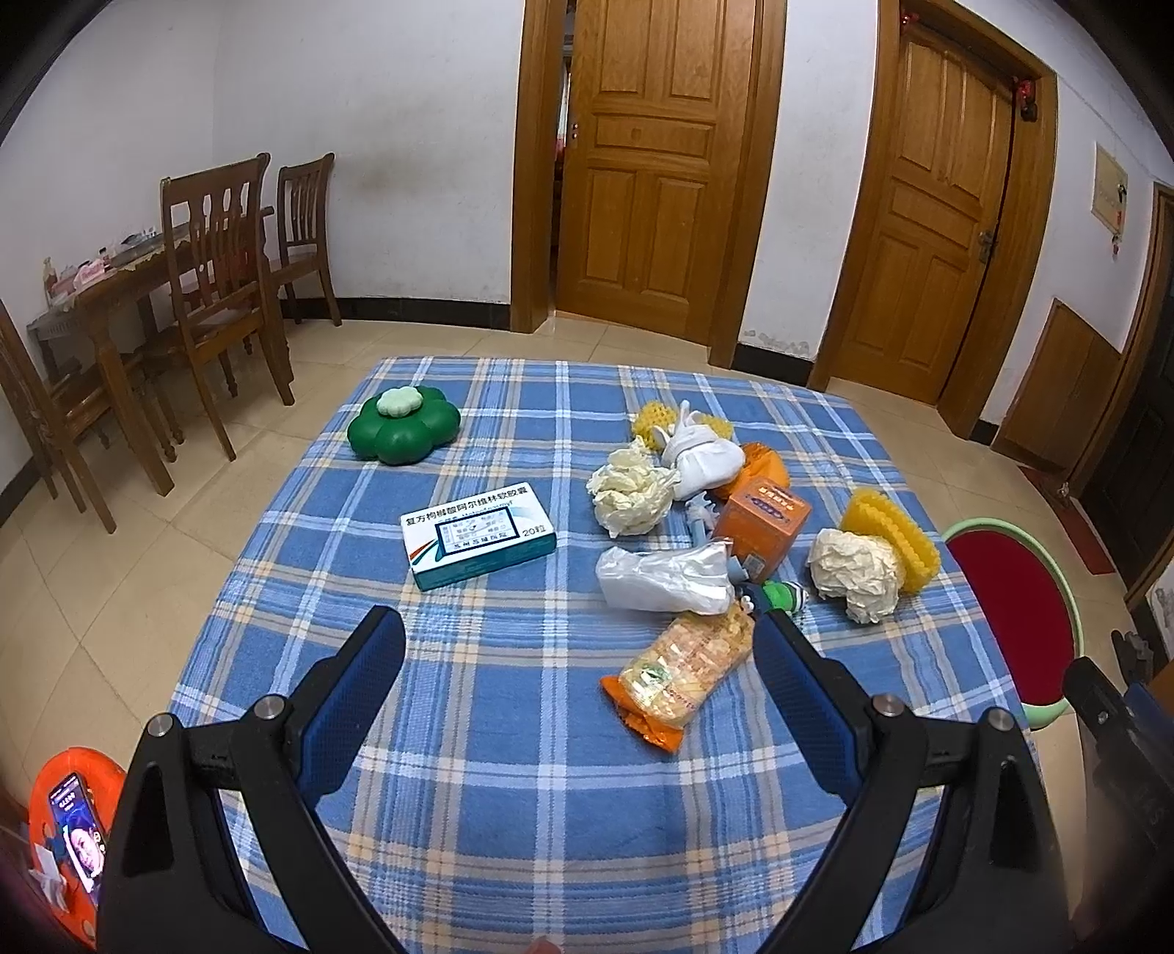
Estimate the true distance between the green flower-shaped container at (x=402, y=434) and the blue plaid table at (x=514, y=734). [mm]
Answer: approx 234 mm
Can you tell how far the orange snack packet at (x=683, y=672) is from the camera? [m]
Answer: Somewhere near 0.200 m.
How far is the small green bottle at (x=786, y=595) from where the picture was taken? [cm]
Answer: About 24.1 cm from the camera.
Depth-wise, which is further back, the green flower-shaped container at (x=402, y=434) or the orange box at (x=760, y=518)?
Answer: The green flower-shaped container is deeper.
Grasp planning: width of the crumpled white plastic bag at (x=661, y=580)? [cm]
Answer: 3.3 cm
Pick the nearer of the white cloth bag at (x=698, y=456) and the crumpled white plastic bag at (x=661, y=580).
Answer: The crumpled white plastic bag.
